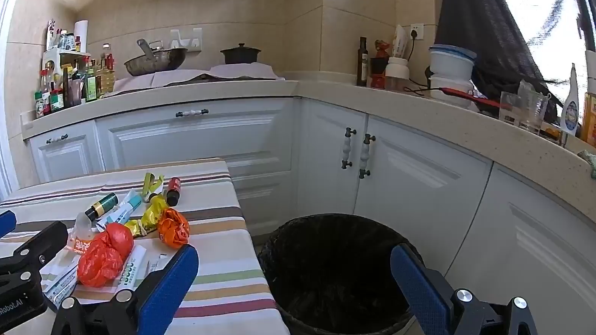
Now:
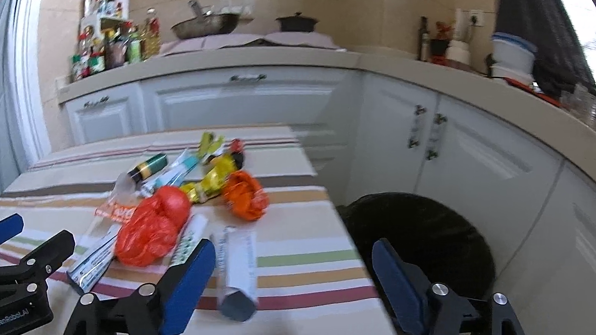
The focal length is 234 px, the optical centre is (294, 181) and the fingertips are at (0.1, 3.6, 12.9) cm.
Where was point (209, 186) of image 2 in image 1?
[148, 222]
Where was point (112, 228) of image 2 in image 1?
[75, 259]
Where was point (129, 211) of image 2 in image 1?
[87, 245]
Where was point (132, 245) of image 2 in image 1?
[88, 270]
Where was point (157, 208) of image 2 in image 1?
[106, 242]
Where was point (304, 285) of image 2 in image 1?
[219, 298]
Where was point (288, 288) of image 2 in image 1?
[206, 300]
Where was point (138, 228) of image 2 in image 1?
[93, 257]
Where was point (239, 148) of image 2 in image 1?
[176, 186]
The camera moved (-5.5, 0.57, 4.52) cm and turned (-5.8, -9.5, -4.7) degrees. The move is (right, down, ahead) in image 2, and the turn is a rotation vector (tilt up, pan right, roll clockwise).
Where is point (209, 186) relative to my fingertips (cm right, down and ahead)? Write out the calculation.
Match in image 1: (148, 222)
Lens distortion: too large to triangulate
Estimated depth ~ 25.4 cm
Right of the camera ~ -9.7 cm
Down from the camera ~ 0.6 cm
Offset = (right, down, depth) - fingertips = (-9.7, 0.6, 25.4) - (0.1, 3.6, 12.9) = (-9.8, -3.0, 12.5) cm
If I closed now, would that point be between the fingertips? no
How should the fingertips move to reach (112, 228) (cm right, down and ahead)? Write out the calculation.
Match in image 1: (75, 259)
Lens distortion: too large to triangulate
Estimated depth ~ 17.7 cm
Right of the camera ~ -18.2 cm
Down from the camera ~ 4.7 cm
Offset = (right, down, depth) - fingertips = (-18.2, 4.7, 17.7) - (0.1, 3.6, 12.9) = (-18.3, 1.1, 4.8) cm
If I closed now, would that point be between the fingertips? no
